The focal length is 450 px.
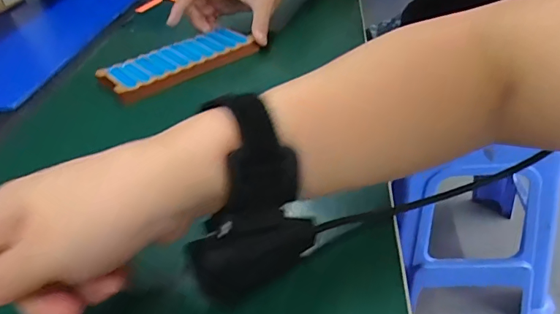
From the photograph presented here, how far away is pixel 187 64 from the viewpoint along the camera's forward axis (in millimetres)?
503

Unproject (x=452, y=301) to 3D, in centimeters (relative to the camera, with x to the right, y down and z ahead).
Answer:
(42.2, 35.4, 109.8)

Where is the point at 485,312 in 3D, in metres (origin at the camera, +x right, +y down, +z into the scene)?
(0.496, 0.375, 1.081)

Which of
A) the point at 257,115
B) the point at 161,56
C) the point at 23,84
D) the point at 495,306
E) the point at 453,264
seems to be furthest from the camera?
the point at 495,306

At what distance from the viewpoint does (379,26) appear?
1143 millimetres

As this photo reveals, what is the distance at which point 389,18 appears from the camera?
111.9 cm

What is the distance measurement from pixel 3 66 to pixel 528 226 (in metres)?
1.072

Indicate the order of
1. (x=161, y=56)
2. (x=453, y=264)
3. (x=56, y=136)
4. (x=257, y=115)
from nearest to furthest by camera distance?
1. (x=257, y=115)
2. (x=56, y=136)
3. (x=161, y=56)
4. (x=453, y=264)

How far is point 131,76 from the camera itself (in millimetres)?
486

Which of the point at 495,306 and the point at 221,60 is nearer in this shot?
the point at 221,60

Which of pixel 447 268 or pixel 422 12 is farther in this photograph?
pixel 447 268

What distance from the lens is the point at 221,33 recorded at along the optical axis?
22.06 inches

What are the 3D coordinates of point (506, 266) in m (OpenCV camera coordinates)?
(0.478, 0.230, 0.942)

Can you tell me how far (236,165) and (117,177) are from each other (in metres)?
0.052

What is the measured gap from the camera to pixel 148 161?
19.7 cm

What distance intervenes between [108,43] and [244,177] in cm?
47.7

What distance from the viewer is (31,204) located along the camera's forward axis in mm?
188

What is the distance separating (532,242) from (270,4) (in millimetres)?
770

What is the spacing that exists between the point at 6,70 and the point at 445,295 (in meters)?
1.068

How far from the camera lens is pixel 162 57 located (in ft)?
1.700

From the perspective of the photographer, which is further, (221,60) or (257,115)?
(221,60)

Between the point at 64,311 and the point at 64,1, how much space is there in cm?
80.9

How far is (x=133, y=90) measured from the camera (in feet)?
1.517
